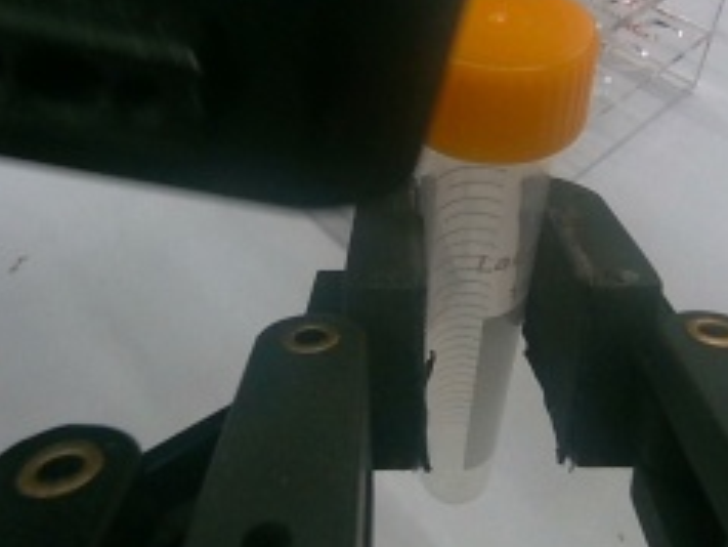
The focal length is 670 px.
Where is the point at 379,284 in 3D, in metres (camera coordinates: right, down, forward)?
(0.002, 0.001, 0.077)

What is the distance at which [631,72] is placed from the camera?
29.3cm

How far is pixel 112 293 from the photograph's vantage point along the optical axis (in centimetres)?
25.4

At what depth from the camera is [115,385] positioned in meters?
0.230

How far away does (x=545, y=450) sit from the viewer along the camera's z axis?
0.198 meters

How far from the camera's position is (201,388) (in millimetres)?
225

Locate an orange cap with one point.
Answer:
(511, 69)

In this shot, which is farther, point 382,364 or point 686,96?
point 686,96

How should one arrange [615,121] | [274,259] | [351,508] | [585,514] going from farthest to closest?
[615,121]
[274,259]
[585,514]
[351,508]

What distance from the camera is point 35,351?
242 millimetres

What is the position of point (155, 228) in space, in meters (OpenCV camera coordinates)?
(-0.082, -0.018, 0.272)

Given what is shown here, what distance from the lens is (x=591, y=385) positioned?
7.7 cm

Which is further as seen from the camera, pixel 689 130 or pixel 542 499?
pixel 689 130

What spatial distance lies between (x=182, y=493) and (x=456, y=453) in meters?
0.055

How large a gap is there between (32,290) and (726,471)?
0.838 ft

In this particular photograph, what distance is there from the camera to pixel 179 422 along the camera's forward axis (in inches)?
8.60

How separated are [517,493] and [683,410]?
0.449 ft

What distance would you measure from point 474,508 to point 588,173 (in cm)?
14.1
